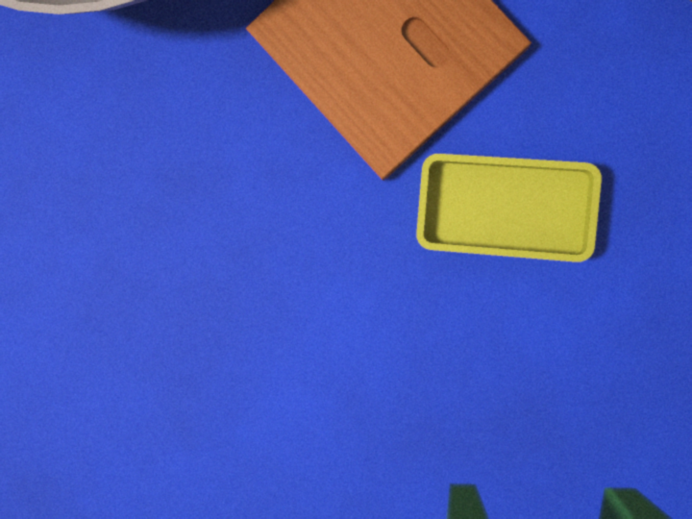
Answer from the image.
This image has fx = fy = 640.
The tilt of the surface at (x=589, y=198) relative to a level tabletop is 82 deg.
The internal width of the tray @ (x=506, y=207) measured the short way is 0.032 m.
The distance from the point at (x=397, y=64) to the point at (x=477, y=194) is 0.059 m.
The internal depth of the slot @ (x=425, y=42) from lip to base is 0.003 m.
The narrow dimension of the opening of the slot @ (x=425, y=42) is 0.010 m.
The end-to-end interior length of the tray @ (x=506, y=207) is 0.061 m.
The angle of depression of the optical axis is 81 deg.
